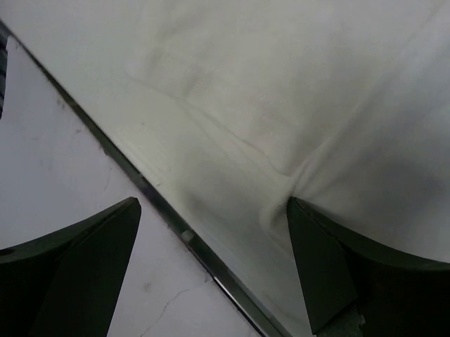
(1) If you want to line up with the white cloth at column 333, row 87, is it a left or a right move?
Solution: right
(2) Report the distance the white cloth at column 333, row 87 lies ahead of the fingertips along the gripper's heading. Report lengths in centimeters.
Solution: 2.4
